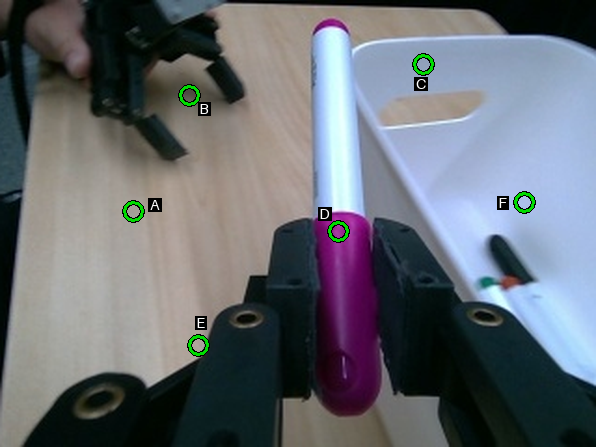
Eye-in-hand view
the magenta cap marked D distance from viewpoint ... 4.0 inches.
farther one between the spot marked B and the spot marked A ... The spot marked B.
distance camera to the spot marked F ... 12.1 inches.
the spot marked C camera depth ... 9.2 inches.
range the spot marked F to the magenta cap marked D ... 10.4 inches.
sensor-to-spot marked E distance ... 9.9 inches.
